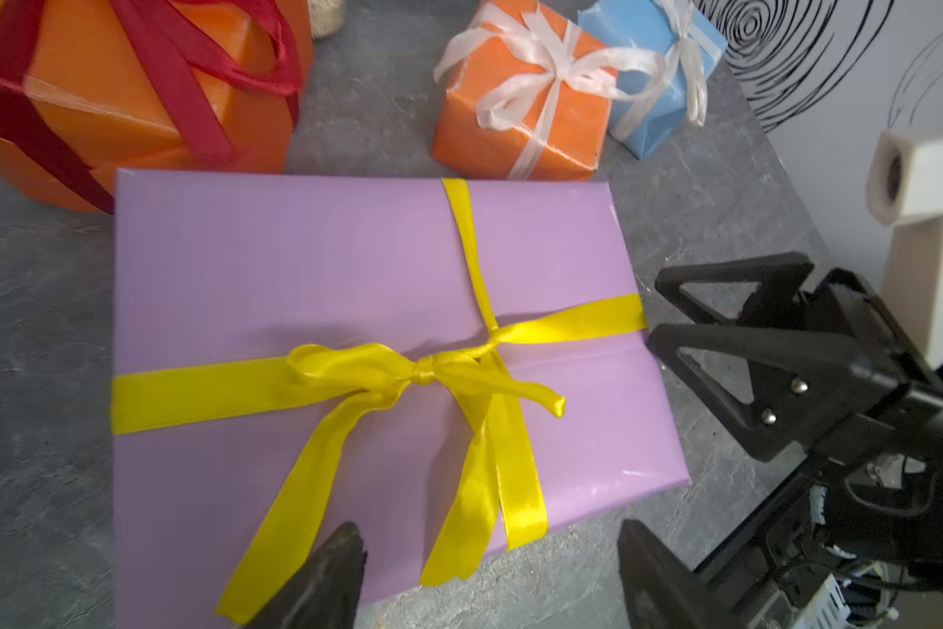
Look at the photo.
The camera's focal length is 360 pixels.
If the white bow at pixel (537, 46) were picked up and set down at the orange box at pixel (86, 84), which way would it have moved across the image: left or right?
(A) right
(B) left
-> B
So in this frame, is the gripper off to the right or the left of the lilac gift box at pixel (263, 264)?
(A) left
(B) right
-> B
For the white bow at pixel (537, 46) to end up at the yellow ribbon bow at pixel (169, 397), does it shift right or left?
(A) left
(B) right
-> A
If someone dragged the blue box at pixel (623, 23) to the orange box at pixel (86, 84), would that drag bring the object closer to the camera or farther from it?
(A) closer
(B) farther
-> A
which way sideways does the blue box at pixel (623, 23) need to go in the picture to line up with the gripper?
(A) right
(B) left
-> B
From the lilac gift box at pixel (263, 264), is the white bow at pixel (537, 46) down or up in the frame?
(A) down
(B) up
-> B
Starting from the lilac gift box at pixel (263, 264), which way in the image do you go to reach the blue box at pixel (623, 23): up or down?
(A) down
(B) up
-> B
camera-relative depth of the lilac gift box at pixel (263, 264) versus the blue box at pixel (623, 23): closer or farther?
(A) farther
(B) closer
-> B
